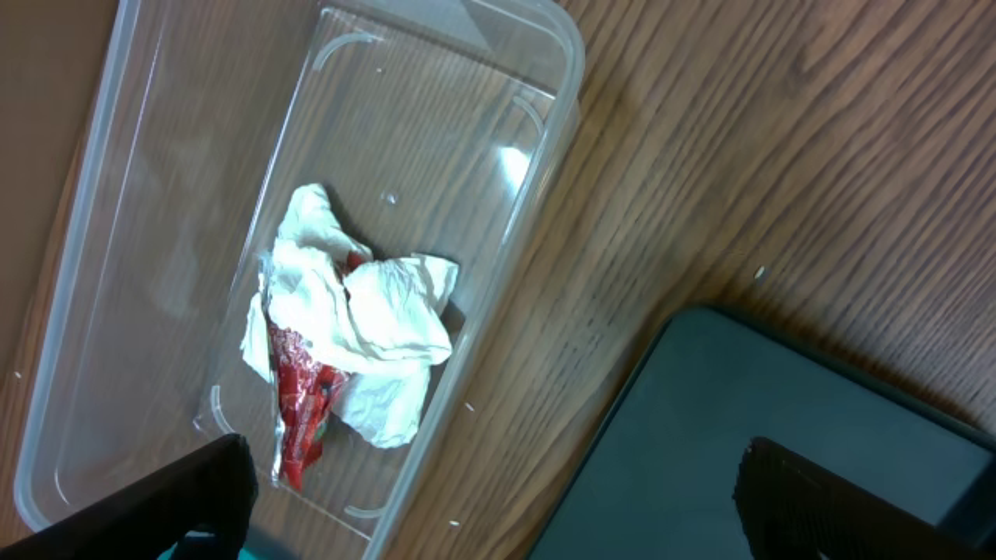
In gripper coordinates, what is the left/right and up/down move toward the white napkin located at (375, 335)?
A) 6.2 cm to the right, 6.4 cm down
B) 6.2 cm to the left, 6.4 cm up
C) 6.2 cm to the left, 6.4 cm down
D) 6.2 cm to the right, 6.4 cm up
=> C) 6.2 cm to the left, 6.4 cm down
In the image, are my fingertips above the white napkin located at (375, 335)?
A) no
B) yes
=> A) no
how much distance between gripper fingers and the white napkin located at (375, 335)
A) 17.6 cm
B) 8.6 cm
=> A) 17.6 cm
